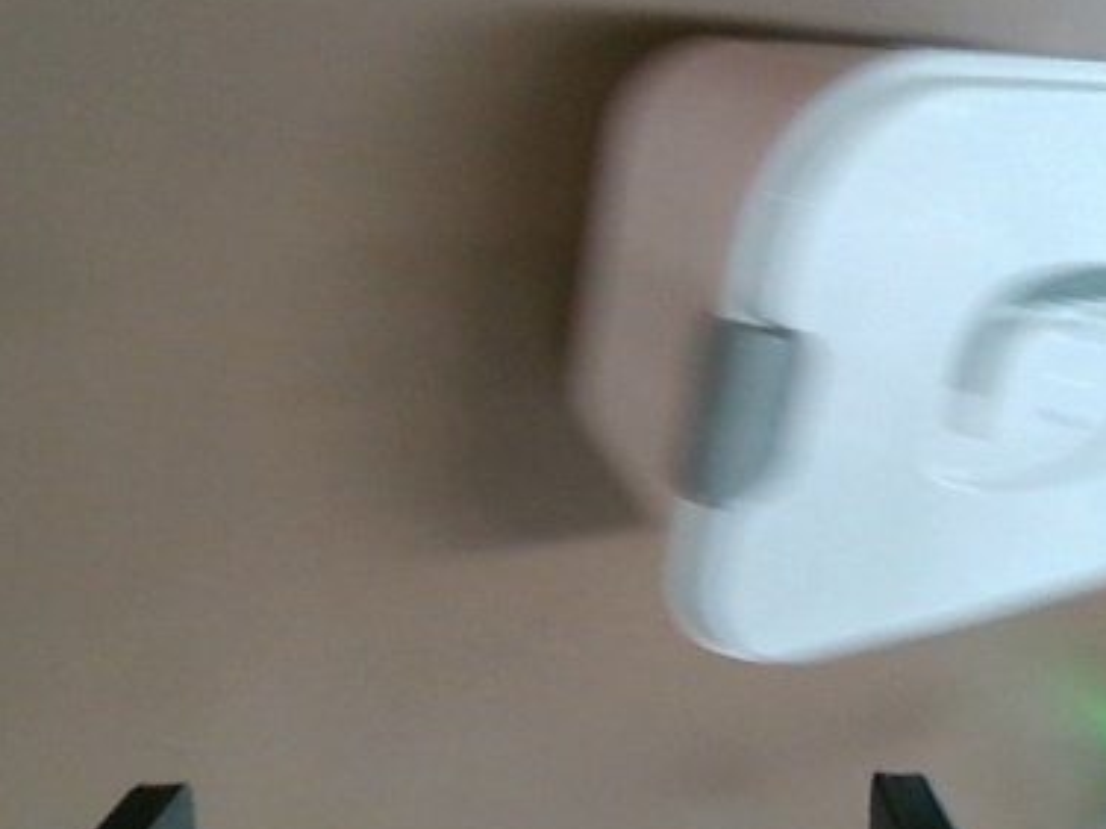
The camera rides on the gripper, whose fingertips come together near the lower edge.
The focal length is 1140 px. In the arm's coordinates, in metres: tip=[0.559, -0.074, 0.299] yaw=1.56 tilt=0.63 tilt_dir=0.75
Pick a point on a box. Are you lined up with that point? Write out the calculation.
Box: pixel (1016, 342)
Going straight down, the gripper lands at: (184, 160)
Gap right in the picture ≈ 0.263 m
Gap up in the picture ≈ -0.073 m
Picture right, in the arm's axes = (cos(yaw), sin(yaw)) = (cos(1.56), sin(1.56)) = (0.011, 1.000)
Picture up, in the arm's axes = (-sin(yaw), cos(yaw)) = (-1.000, 0.011)
Move = gap right * picture right + gap up * picture up = 0.263 * (0.011, 1.000) + (-0.073) * (-1.000, 0.011) = (0.076, 0.262) m
New position = tip + move = (0.559, -0.074) + (0.076, 0.262) = (0.635, 0.188) m
Distance to move = sqrt(0.076^2 + 0.262^2) = 0.273 m
Lined up (within 0.02 m)? 0.273 >= 0.02, so no
